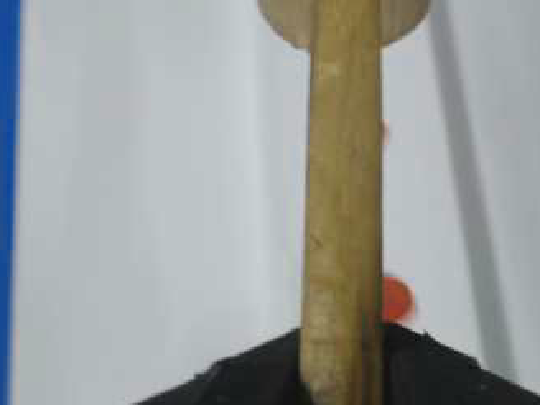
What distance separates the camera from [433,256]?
33.4 centimetres

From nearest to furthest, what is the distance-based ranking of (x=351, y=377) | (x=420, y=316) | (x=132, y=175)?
(x=351, y=377)
(x=420, y=316)
(x=132, y=175)

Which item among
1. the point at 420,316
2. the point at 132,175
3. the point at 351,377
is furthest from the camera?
the point at 132,175

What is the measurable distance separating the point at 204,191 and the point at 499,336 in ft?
0.362

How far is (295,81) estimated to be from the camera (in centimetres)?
37.1

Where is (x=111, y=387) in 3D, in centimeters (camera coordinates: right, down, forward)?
(-4.9, 5.7, 33.1)

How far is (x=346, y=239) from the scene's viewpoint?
0.130m

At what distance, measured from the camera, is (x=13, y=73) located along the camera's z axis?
397 mm

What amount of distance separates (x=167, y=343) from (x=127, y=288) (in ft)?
0.077

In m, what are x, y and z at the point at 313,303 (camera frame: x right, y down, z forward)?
(0.005, 0.012, 0.129)

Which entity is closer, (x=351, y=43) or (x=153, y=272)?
(x=351, y=43)

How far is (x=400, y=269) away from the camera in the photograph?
0.331 m

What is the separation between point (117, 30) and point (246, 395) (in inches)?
12.44

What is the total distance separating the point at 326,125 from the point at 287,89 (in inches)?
9.25

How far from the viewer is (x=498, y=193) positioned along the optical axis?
36.9cm

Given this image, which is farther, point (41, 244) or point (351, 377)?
point (41, 244)

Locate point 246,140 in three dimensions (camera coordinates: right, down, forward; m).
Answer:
(-0.008, -0.021, 0.379)

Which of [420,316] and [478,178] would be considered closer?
[420,316]

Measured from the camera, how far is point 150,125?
38.3cm

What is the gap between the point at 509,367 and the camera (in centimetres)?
33.4

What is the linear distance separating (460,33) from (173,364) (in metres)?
0.170

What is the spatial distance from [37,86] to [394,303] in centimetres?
15.5

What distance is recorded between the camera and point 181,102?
15.29 inches
